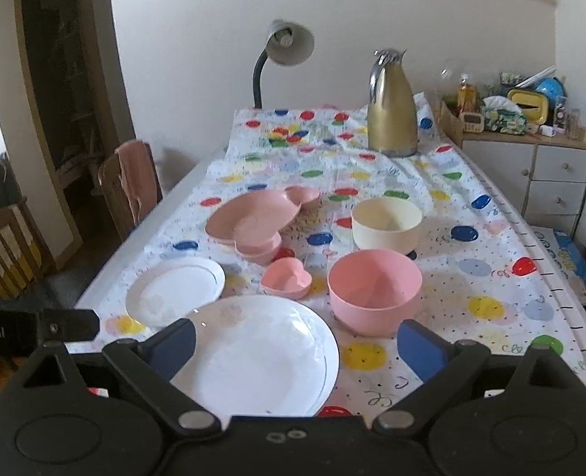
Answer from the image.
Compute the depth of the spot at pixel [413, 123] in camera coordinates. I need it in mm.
835
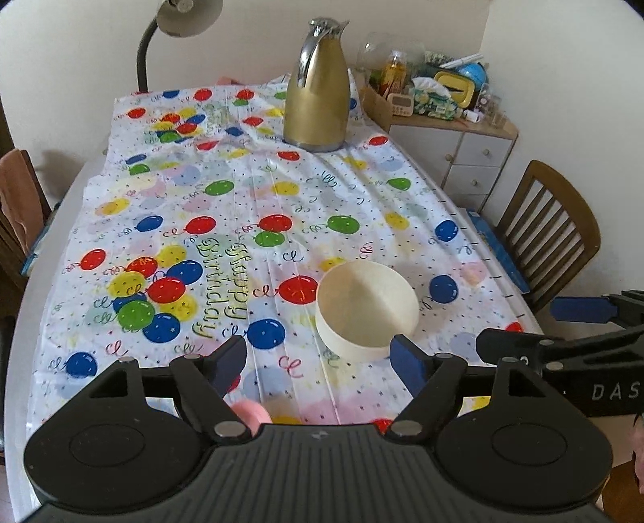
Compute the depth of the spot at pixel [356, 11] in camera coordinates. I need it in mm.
723
